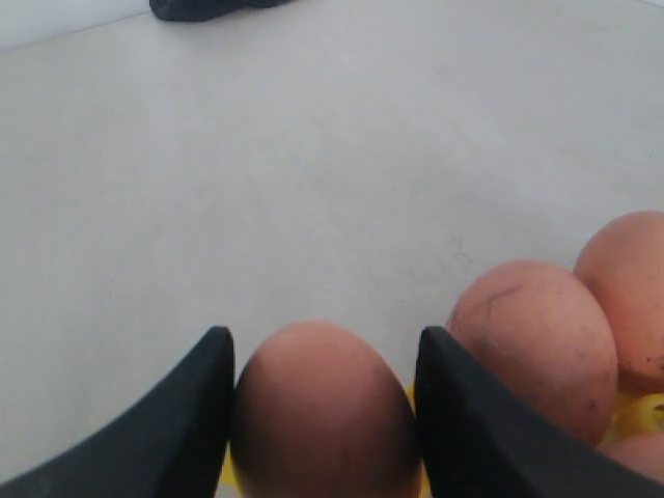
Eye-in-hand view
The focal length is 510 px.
Prompt: Length of the straight line joining the brown egg at [324, 416] and the spot at pixel [372, 214]?
Response: Taking depth into account, the brown egg at [324, 416] and the spot at pixel [372, 214] are 7.1 in apart.

Prompt: Which one is less deep in the scene, the brown egg at [324, 416] or the spot at pixel [40, 471]?
Response: Weighing the brown egg at [324, 416] against the spot at pixel [40, 471] for camera distance, the nearer is the spot at pixel [40, 471].

Prompt: In this picture, how far from the camera is the spot at pixel [190, 177]?
Response: The camera depth at the spot at pixel [190, 177] is 12.9 in.

Prompt: Please report the distance between the lens and the spot at pixel [239, 224].
Response: The camera depth at the spot at pixel [239, 224] is 11.2 in.

Prompt: Do you think the spot at pixel [344, 83] or the spot at pixel [372, 214] is closer to the camera?
Response: Of the spot at pixel [344, 83] and the spot at pixel [372, 214], the lower depth value goes to the spot at pixel [372, 214].

